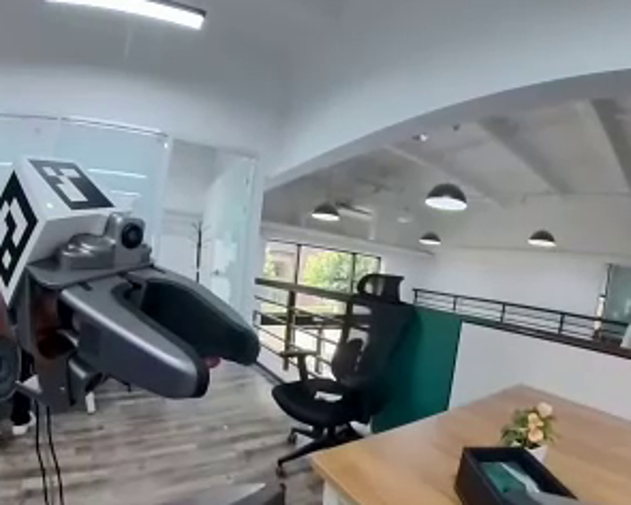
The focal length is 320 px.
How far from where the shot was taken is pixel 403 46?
2.217 meters

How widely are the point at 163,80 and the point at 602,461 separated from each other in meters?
4.192

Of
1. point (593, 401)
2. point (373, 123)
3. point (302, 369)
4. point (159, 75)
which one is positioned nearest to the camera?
point (593, 401)

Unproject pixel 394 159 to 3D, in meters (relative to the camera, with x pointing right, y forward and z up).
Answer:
(1.280, 5.435, 1.613)

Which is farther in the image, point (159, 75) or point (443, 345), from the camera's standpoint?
point (159, 75)

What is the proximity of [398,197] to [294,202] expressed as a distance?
221.5cm

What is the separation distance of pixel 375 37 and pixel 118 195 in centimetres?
269.4

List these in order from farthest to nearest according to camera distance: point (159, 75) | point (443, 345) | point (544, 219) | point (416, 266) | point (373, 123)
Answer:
1. point (416, 266)
2. point (544, 219)
3. point (159, 75)
4. point (373, 123)
5. point (443, 345)

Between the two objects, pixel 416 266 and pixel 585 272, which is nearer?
pixel 585 272

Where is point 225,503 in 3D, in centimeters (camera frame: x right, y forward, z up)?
(-2.7, 6.8, -6.1)

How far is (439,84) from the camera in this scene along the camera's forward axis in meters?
1.842

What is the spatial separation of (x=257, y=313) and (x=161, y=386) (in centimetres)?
394.4

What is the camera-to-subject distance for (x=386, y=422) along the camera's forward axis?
5.747ft

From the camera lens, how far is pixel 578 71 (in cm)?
108.3

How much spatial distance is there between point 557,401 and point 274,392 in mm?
1424

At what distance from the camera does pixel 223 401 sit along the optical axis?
8.373ft

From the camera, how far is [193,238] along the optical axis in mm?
4716

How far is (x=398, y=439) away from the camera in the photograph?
2.092ft

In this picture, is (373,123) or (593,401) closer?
(593,401)

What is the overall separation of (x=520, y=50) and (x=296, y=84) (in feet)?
9.246

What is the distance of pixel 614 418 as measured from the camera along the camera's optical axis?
0.694 meters

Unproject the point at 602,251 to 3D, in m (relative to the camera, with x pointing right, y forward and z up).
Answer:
(4.933, 4.307, 0.289)

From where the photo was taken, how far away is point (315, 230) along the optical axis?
20.385ft
